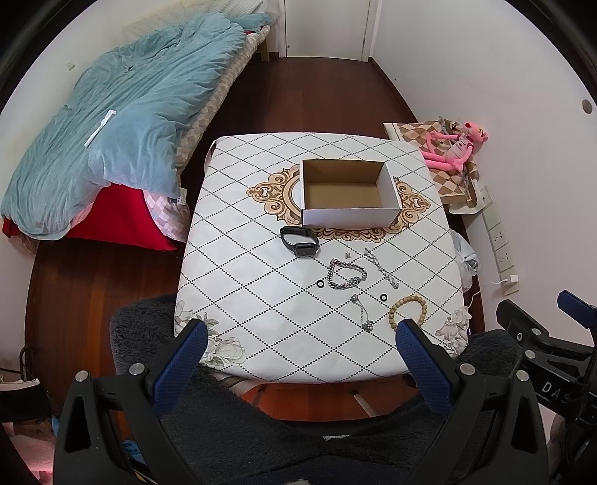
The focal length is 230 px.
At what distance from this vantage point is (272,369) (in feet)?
1.124

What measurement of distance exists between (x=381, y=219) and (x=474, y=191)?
69.2 centimetres

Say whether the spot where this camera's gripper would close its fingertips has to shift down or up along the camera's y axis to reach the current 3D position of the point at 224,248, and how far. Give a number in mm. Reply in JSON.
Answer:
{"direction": "up", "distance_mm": 45}

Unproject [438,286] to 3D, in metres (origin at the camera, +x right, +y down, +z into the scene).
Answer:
(0.276, 0.065, 0.398)

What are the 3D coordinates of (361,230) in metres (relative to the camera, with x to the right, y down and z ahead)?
(0.121, -0.047, 0.443)

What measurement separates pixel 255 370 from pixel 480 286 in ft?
3.101

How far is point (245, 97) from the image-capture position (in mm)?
1387

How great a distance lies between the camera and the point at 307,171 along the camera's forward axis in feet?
1.489

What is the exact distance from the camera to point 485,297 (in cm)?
71.6

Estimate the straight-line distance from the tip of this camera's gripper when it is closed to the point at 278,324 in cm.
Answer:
25.9

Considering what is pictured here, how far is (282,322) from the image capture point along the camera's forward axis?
375 millimetres

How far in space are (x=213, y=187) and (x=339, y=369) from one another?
454mm

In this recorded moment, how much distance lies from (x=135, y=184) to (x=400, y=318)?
64.8cm

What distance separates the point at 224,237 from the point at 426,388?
1.386 feet

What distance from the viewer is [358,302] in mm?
389

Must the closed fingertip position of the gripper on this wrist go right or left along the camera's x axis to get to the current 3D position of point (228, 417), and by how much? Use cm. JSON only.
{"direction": "left", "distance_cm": 10.5}

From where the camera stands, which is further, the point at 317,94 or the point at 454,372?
the point at 317,94

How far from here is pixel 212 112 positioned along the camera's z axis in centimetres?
67.5

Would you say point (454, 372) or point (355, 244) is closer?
point (454, 372)

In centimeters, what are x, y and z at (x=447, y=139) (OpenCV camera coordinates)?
(67.7, -52.6, 80.1)

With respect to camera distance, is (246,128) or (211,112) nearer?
(211,112)

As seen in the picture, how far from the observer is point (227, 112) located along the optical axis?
51.25 inches

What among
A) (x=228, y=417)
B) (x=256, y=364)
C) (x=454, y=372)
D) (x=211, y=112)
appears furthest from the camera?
(x=211, y=112)

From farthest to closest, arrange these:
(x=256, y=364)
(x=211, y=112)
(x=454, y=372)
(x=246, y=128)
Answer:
1. (x=246, y=128)
2. (x=211, y=112)
3. (x=256, y=364)
4. (x=454, y=372)

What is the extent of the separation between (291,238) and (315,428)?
37.1 cm

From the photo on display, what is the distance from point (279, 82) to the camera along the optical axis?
1485mm

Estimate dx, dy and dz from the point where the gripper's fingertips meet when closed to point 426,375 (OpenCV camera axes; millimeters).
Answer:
(53, 16, -55)
